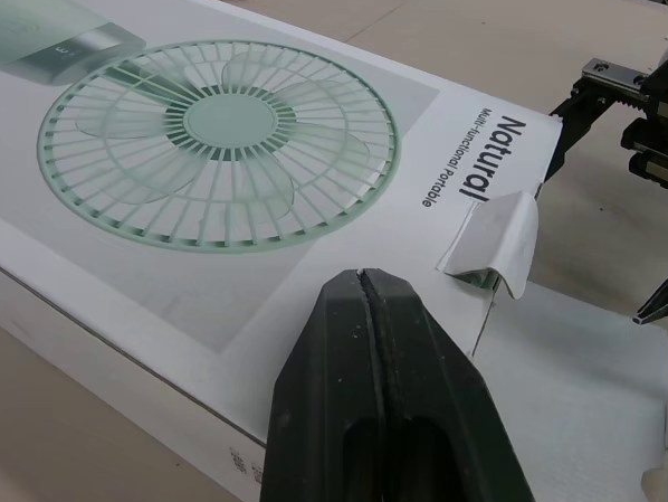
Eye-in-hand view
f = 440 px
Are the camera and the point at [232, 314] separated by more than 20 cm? No.
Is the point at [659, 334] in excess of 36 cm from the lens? No.
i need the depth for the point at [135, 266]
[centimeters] Close to 10.7 cm.
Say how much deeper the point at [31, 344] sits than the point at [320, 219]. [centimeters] 3.6 cm more distance.
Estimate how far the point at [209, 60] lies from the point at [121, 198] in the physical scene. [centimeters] Somewhere around 7.0 cm.
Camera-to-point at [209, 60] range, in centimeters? About 16.1 cm.
